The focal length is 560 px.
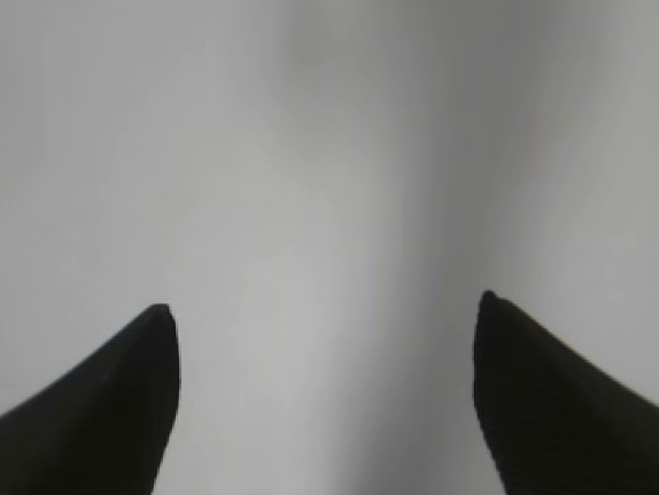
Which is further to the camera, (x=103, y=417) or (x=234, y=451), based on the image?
(x=234, y=451)

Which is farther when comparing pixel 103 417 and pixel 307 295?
pixel 307 295

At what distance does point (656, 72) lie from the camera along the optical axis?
0.227 meters

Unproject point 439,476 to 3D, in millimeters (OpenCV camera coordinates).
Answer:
(52, 109, 276)

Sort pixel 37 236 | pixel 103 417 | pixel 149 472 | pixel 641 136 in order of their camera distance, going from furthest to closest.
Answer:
pixel 37 236 > pixel 641 136 > pixel 149 472 > pixel 103 417

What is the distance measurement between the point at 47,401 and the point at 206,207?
6.91 inches

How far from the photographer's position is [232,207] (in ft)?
0.828

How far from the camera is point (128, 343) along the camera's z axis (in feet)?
0.325

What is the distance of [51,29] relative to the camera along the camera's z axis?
0.240 m

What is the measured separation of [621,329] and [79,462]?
239mm

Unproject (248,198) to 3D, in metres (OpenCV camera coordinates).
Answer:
(-0.036, -0.022, 0.251)

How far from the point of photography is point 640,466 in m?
0.065

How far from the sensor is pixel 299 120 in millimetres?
241

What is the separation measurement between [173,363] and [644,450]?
8.5 centimetres

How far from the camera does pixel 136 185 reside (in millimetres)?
253

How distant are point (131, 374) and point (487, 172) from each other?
18.5 centimetres

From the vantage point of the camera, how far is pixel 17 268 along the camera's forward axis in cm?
26.6

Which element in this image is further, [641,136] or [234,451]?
[234,451]

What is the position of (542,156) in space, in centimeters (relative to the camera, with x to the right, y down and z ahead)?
(9.0, -3.9, 23.8)

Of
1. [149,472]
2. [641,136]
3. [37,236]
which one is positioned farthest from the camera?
[37,236]

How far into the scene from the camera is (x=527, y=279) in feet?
0.823

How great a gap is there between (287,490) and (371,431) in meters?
0.052

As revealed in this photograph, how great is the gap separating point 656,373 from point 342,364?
0.140m
